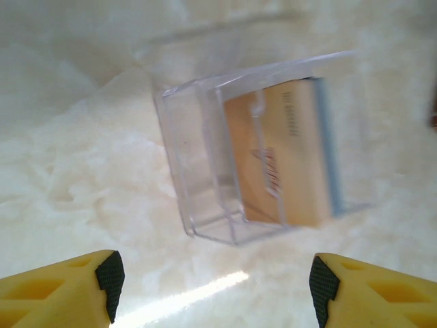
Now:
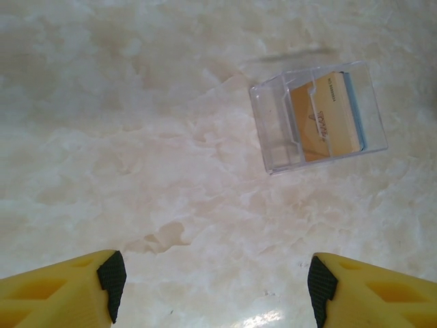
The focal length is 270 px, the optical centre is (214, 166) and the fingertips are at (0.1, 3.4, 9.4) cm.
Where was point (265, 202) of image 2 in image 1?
[184, 279]
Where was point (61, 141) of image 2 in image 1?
out of view
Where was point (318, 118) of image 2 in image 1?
[265, 158]
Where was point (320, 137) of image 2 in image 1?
[268, 191]
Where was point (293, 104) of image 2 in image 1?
[230, 126]
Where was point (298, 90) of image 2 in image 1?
[237, 102]
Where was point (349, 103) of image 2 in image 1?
[317, 141]
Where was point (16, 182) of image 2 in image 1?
out of view
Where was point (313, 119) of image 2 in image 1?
[257, 158]
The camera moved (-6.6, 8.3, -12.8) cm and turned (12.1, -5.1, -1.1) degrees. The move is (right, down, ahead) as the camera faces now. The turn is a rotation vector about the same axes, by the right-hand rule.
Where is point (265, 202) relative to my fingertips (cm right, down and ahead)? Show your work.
Same point in image 1: (184, 279)
Lens distortion: small
With the camera's turn undone = (184, 279) rotated by (-12.1, 5.1, 1.1) degrees = (203, 352)
Shift in y = 352 − 202 = 150 px
Pixels from centre = 352 − 166 = 186 px
Depth = (focal length × move down − pixels from centre × move ahead) ÷ shift = (270 × 8.3 − 186 × (-12.8)) ÷ 150 = (2241 − (-2380.8)) ÷ 150 = 4621.8 ÷ 150 = 30.8 cm
Right of the camera = (x − centre x) × depth ÷ focal length = (265 − 214) × 30.8 ÷ 270 = 5.8 cm
Down from the camera = (y − centre y) × depth ÷ focal length = (202 − 166) × 30.8 ÷ 270 = 4.1 cm
Offset = (right, down, depth) − fingertips = (5.8, 4.1, 30.8) − (0.1, 3.4, 9.4) = (5.7, 0.7, 21.4) cm
If I closed now, would that point be between the fingertips? no
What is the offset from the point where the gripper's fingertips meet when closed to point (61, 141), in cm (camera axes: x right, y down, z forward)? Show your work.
Same point in image 1: out of view, so can't triangulate
Depth by eye ≈ 25.6 cm
Right of the camera ≈ -14.7 cm
Down from the camera ≈ -2.4 cm
Offset = (right, down, depth) − fingertips = (-14.7, -2.4, 25.6) − (0.1, 3.4, 9.4) = (-14.8, -5.8, 16.2) cm
If I closed now, would that point be between the fingertips? no
